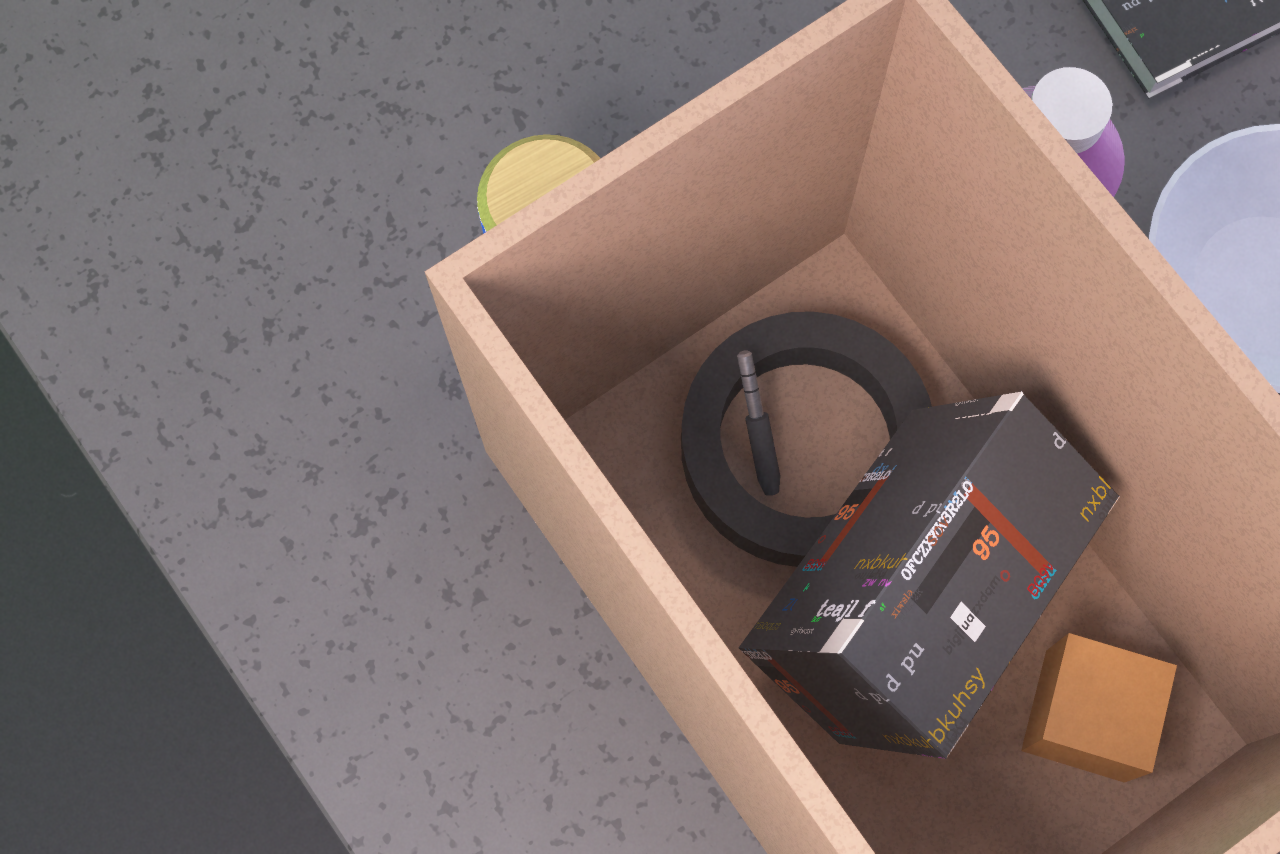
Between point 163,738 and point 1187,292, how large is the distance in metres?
1.04

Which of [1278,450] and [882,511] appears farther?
[882,511]

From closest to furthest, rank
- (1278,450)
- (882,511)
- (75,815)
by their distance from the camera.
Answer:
(1278,450) → (882,511) → (75,815)

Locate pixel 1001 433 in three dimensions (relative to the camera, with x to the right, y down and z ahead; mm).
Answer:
(134, 2, 670)

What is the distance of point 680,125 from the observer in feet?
1.97

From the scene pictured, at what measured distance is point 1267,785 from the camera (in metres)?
0.60

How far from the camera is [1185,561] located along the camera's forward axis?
698 mm

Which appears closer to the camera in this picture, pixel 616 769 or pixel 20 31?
pixel 616 769

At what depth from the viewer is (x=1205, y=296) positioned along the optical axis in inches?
31.97

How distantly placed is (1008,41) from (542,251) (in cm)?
34.2

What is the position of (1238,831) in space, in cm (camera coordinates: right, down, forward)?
(18.4, 12.4, 55.4)

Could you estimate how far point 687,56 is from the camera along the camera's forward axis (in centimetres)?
85.3

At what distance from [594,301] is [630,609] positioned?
0.12 m

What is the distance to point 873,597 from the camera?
25.35 inches

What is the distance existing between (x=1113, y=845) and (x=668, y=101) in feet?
1.27

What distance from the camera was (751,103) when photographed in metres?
0.61

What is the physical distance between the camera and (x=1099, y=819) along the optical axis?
2.458 ft

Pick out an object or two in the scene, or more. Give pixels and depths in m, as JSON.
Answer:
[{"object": "box", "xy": [932, 575], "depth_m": 0.652}]
